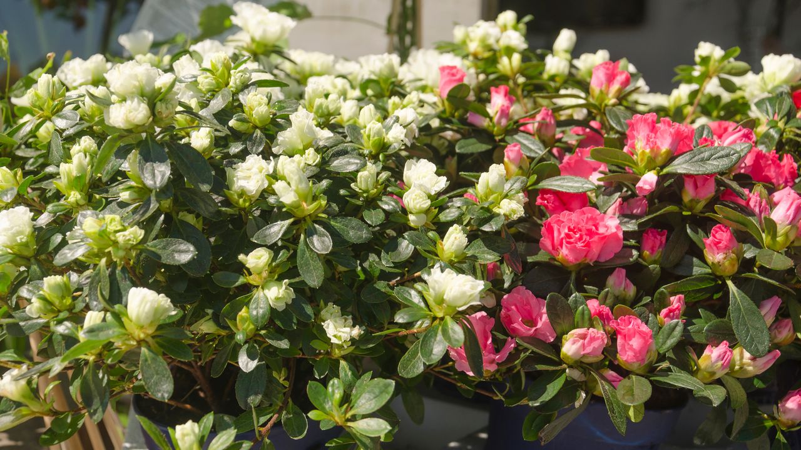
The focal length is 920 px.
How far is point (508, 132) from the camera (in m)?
0.737
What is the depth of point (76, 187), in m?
0.591
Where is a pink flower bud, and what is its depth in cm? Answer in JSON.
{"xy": [485, 344], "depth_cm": 59.5}
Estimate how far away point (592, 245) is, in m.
0.594
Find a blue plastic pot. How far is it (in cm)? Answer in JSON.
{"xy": [275, 435], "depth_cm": 62.3}
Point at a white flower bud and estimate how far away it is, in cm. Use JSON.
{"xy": [451, 291], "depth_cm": 53.5}
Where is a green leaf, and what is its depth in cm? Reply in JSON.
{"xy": [707, 160], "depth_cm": 60.7}
